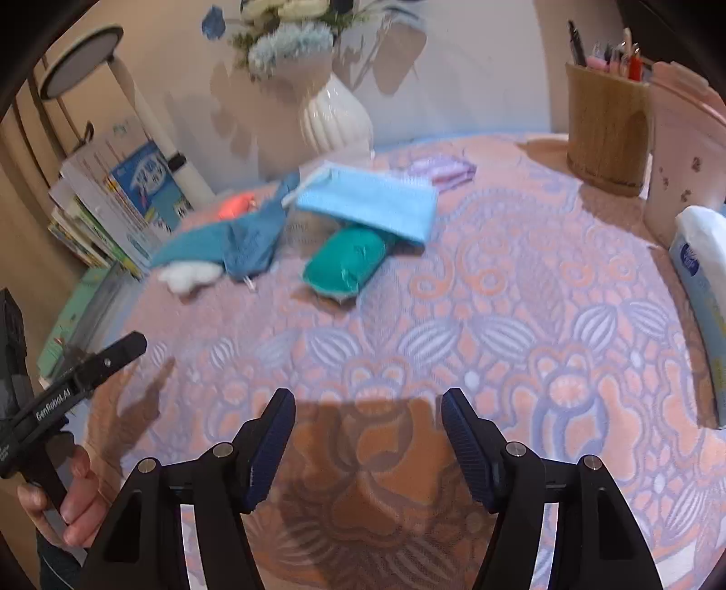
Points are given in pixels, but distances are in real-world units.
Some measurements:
From pixel (479, 535) to pixel (237, 238) it is 0.281 metres.
From the look of it, pixel (479, 535) is 0.083 metres from the camera.
Measured point to point, pixel (581, 198) and pixel (250, 277) are 0.302 metres apart.
From the viewpoint of this photo, pixel (250, 277) is 0.236 metres away.
Between pixel (581, 198) and pixel (237, 238), the one that comes first in depth is pixel (581, 198).
